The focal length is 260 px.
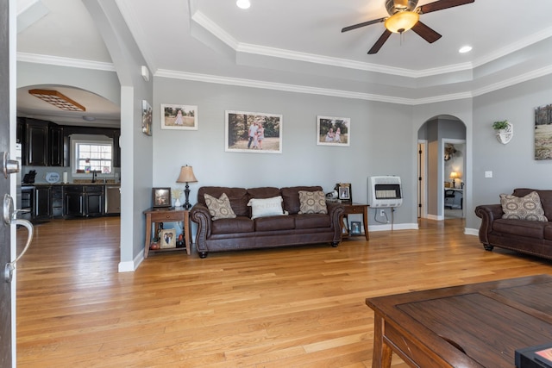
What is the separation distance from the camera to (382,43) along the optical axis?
3057 millimetres

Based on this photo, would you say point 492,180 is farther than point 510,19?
Yes

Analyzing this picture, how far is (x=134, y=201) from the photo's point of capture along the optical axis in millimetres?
3158

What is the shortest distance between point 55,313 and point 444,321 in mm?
2668

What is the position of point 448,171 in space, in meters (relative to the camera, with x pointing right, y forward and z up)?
(6.42, 9.88, 0.48)

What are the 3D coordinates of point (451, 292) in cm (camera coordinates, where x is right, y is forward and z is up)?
(88, 133, -55)

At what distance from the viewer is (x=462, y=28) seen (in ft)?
10.8

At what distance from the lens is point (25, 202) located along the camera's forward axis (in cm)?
623

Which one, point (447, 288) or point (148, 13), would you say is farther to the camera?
point (148, 13)

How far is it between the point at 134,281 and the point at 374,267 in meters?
2.68

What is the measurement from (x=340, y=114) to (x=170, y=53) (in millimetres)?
3086

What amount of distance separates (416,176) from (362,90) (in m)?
2.17

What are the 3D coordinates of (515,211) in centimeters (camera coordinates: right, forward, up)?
(343, 379, -39)

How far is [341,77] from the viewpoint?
427cm

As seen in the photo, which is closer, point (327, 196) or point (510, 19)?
point (510, 19)

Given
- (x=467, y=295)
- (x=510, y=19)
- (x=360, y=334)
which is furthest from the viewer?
(x=510, y=19)

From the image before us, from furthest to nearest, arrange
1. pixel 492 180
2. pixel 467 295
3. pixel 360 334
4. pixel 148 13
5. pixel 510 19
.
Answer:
pixel 492 180, pixel 510 19, pixel 148 13, pixel 360 334, pixel 467 295

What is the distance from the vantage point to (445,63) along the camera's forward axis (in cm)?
430

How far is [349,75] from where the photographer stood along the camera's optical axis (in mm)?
4309

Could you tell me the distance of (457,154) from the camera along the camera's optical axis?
9578mm

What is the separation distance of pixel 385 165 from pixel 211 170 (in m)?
3.44

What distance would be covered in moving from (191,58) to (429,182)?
6.50 metres

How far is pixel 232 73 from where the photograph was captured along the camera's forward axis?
415 cm
